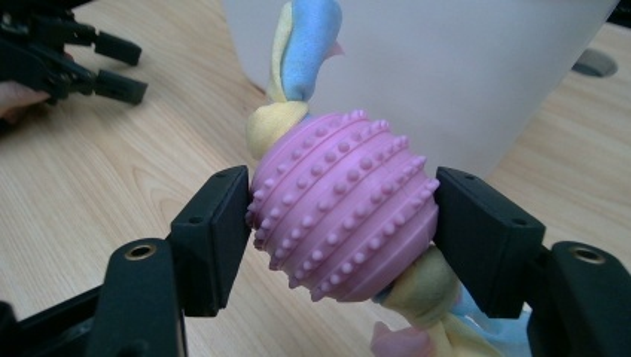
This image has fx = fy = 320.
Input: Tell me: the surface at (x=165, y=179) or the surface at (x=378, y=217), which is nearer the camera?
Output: The surface at (x=378, y=217).
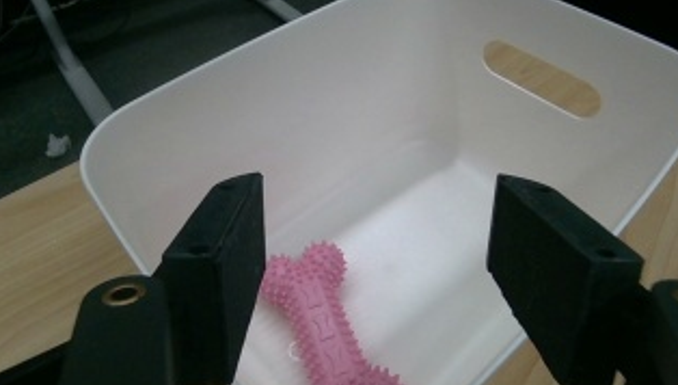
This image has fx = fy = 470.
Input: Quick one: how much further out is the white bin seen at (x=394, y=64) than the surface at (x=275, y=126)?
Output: 4.4 centimeters.
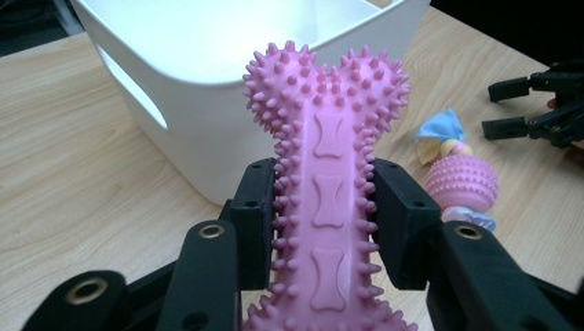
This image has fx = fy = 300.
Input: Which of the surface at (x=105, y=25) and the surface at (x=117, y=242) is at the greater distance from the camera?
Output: The surface at (x=117, y=242).
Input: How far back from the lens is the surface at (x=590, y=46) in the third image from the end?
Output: 33.3 centimeters.
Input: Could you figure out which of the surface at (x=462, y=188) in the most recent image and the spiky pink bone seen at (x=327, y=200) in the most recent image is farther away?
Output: The surface at (x=462, y=188) in the most recent image.
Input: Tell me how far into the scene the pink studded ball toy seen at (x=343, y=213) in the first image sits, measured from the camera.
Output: 7.8 centimeters.
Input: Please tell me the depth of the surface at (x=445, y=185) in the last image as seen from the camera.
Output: 24.8 centimeters.
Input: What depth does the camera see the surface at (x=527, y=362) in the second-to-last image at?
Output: 28.4 centimeters.
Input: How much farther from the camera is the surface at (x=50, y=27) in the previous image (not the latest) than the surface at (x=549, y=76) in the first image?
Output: 120.3 centimeters.
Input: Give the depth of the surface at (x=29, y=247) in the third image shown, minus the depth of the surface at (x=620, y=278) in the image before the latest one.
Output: 15.7 centimeters.
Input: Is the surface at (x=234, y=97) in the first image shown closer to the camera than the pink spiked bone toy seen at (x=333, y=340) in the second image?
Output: No.
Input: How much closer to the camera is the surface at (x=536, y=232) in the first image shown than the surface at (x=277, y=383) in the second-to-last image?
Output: 21.0 centimeters.
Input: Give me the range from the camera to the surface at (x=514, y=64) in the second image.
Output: 47.5 centimeters.
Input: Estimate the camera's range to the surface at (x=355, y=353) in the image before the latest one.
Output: 25.7 centimeters.
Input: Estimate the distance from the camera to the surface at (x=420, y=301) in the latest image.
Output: 23.5 centimeters.
